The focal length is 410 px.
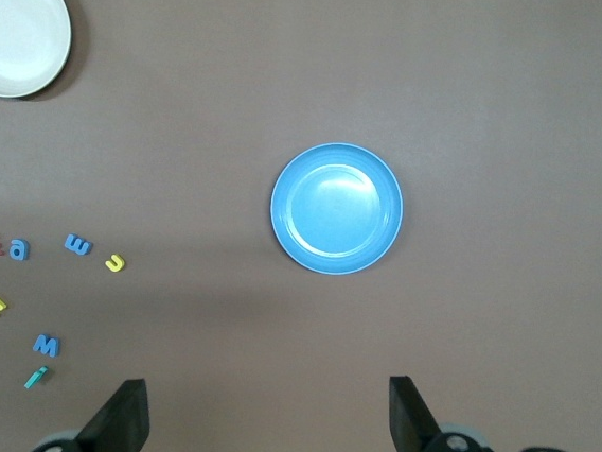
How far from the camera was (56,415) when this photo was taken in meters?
0.682

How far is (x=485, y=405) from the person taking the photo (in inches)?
25.84

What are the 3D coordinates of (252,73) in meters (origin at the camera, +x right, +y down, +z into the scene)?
(-0.073, -0.230, 0.623)

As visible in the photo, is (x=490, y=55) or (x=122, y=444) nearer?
(x=122, y=444)

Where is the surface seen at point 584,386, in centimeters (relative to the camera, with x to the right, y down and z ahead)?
(45.3, 25.7, 64.9)

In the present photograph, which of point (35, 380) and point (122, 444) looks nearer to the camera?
point (122, 444)

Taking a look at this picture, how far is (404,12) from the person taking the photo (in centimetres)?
60.8

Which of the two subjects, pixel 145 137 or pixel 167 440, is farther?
pixel 167 440

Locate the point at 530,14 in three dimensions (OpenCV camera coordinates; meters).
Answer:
(0.334, -0.308, 0.602)

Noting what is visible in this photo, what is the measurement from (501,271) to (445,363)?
17.1 cm

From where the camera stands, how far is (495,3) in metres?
0.603

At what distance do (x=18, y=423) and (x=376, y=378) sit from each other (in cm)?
61.5

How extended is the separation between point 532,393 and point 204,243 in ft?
1.898

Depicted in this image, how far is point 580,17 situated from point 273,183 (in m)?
0.507

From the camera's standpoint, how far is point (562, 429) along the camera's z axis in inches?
25.80

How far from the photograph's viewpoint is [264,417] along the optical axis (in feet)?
2.199

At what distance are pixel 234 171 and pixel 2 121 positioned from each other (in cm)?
37.8

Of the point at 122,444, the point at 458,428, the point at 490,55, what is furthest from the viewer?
the point at 458,428

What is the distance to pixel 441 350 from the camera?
651 mm

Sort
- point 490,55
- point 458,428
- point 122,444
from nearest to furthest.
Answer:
point 122,444 < point 490,55 < point 458,428

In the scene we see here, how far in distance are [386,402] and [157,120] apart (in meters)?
0.578

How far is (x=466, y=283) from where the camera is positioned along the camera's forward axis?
2.102 ft

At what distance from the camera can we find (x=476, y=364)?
0.651 metres
